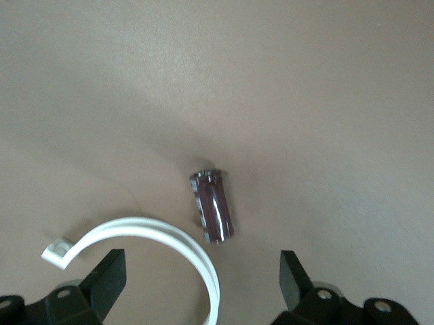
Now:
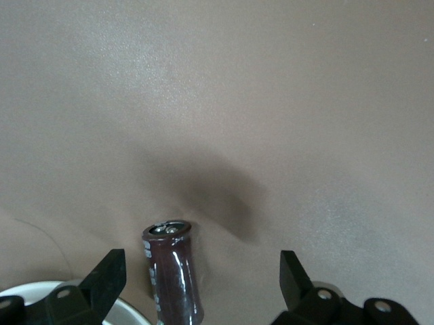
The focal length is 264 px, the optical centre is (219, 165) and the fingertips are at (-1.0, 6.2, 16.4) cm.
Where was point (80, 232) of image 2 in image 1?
[145, 182]
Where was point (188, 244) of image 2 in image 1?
[220, 182]
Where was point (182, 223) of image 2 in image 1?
[215, 169]
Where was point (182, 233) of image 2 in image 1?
[216, 174]
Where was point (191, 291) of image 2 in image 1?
[224, 215]
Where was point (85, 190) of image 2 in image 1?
[146, 154]
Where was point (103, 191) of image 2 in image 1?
[158, 153]
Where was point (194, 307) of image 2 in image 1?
[227, 225]
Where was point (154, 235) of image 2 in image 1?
[198, 176]
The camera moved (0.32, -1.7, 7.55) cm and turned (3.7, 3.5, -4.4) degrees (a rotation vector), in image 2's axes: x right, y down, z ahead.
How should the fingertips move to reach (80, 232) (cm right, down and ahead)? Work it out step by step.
Same point in image 1: (145, 182)
Lens distortion: small
With the camera's turn undone = (145, 182) rotated by (-3.7, -3.5, 4.4) degrees = (125, 193)
Parallax in x = 125 - 80 = 45 px
Pixels from centre = 125 - 219 = -94 px
Depth = (focal length × move right - pixels from centre × move ahead) / parallax = (264 × 0.32 - (-94) × 7.55) / 45 = (84.48 - (-709.7)) / 45 = 794.18 / 45 = 17.6 cm
Right of the camera = (x - centre x) × depth / focal length = (80 - 219) × 17.6 / 264 = -9.3 cm
Down from the camera = (y - centre y) × depth / focal length = (232 - 165) × 17.6 / 264 = 4.5 cm
From the fingertips = (right, down, depth) - fingertips = (-9.3, 4.5, 17.6) - (-1.0, 6.2, 16.4) = (-8.3, -1.7, 1.2) cm
Would closing now pinch that exact spot? no
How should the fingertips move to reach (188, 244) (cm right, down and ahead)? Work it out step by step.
Same point in image 1: (220, 182)
Lens distortion: small
With the camera's turn undone = (220, 182) rotated by (-3.7, -3.5, 4.4) degrees = (202, 199)
Parallax in y = 199 - 244 = -45 px
Pixels from centre = 199 - 165 = 34 px
Depth = (focal length × move down - pixels from centre × move ahead) / parallax = (264 × (-1.7) - 34 × 7.55) / (-45) = (-448.8 - 256.7) / (-45) = -705.5 / (-45) = 15.7 cm
Right of the camera = (x - centre x) × depth / focal length = (188 - 219) × 15.7 / 264 = -1.8 cm
Down from the camera = (y - centre y) × depth / focal length = (244 - 165) × 15.7 / 264 = 4.7 cm
From the fingertips = (right, down, depth) - fingertips = (-1.8, 4.7, 15.7) - (-1.0, 6.2, 16.4) = (-0.8, -1.5, -0.7) cm
Would closing now pinch that exact spot? maybe
